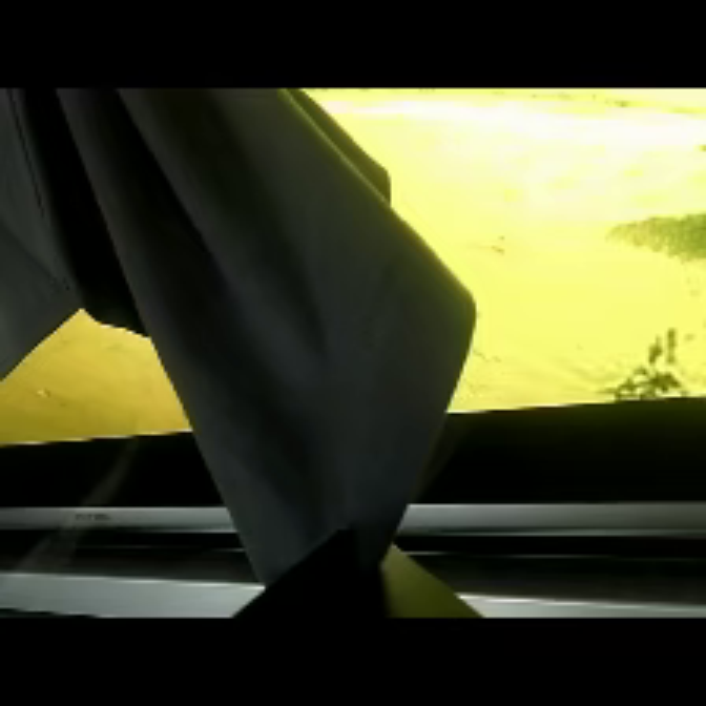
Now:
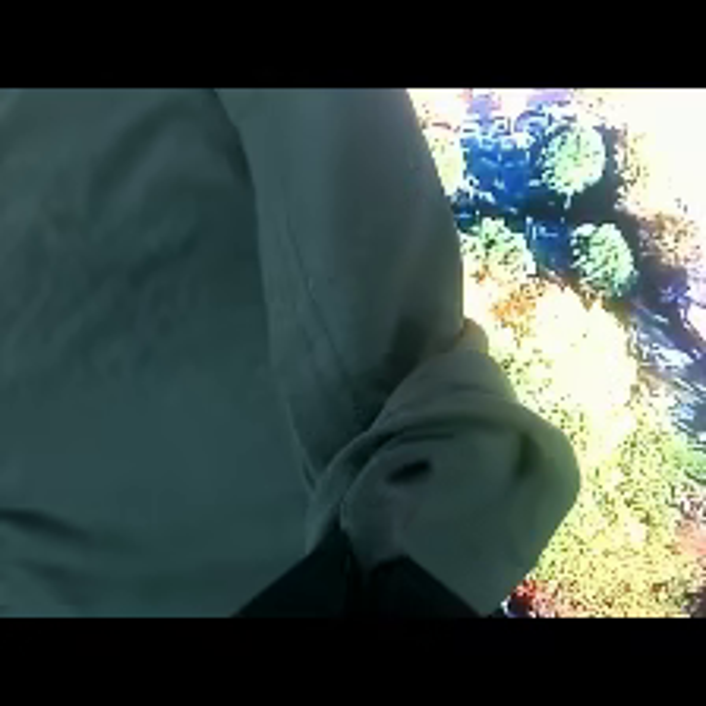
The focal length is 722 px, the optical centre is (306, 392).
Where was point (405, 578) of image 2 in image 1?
on the gripper
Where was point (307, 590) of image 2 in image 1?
on the gripper
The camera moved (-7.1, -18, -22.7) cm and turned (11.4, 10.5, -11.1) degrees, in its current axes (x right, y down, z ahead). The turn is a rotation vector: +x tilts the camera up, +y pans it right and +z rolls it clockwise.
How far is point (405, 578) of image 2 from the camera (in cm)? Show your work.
In image 1: it moves with the camera, so can't triangulate
Estimated depth ≈ 13.3 cm
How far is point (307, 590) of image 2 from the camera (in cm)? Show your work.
In image 1: it moves with the camera, so can't triangulate
Estimated depth ≈ 12.5 cm
